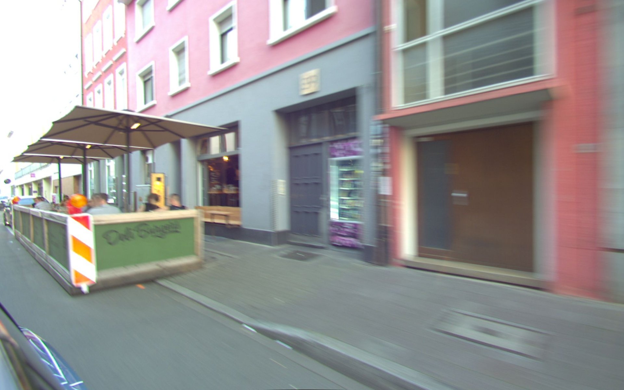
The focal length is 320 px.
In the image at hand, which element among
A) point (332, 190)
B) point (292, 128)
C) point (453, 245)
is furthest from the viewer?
point (292, 128)

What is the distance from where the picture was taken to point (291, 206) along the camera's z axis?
7.97 meters

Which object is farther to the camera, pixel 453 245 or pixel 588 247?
pixel 453 245

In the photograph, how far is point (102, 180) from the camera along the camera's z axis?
17558 millimetres

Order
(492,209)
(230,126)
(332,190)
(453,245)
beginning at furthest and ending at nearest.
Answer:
1. (230,126)
2. (332,190)
3. (453,245)
4. (492,209)

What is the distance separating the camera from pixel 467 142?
4.95 m

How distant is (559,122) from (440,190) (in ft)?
6.00

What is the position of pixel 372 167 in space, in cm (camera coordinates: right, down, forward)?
(116, -46, 579)

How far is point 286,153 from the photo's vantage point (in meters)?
7.97

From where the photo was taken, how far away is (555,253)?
156 inches

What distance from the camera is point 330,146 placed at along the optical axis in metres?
7.11

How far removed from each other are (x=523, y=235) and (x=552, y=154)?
3.80 ft

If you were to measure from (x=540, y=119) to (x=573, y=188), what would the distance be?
0.98 m

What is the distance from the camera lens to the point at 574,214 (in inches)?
152

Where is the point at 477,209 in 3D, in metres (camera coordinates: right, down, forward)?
(2.56, 0.23, 4.87)

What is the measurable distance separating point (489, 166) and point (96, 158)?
38.0 ft

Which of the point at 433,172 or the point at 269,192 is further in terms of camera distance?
the point at 269,192

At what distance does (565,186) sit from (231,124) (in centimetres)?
755

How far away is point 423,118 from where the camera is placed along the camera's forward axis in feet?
16.2

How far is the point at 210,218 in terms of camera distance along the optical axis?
33.9ft

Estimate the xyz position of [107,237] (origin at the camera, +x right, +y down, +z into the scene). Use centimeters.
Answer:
(-317, 67, 514)

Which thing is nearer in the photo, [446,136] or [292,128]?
[446,136]

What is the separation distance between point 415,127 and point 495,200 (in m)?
1.58
